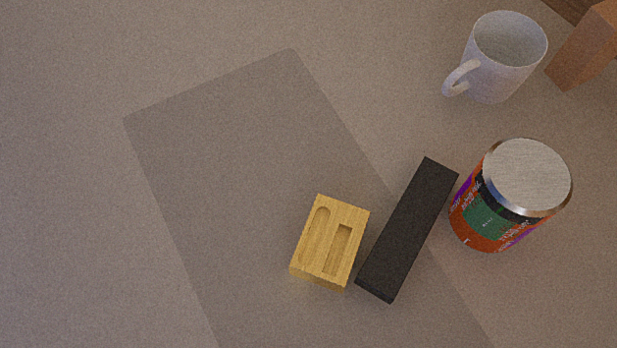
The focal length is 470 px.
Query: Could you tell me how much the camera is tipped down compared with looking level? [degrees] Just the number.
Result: 65
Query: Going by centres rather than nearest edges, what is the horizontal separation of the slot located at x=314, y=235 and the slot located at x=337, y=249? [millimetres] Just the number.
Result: 25
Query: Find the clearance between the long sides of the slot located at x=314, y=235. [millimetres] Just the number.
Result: 14
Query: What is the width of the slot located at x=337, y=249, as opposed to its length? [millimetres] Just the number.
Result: 13
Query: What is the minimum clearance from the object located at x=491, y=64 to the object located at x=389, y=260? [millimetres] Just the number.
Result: 76
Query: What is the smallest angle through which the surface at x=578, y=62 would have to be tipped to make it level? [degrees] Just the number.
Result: 90
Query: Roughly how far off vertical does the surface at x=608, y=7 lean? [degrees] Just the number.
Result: 90
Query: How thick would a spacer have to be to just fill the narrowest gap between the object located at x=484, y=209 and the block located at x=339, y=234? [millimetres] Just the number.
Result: 83
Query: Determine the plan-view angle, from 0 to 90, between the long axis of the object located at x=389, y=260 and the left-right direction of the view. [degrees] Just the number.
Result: 59
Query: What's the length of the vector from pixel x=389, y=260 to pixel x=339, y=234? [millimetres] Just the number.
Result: 53
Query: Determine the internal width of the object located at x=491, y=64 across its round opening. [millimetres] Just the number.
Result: 76
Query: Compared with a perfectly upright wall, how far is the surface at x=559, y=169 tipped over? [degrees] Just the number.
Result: 90
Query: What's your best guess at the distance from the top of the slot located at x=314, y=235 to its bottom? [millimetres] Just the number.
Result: 6
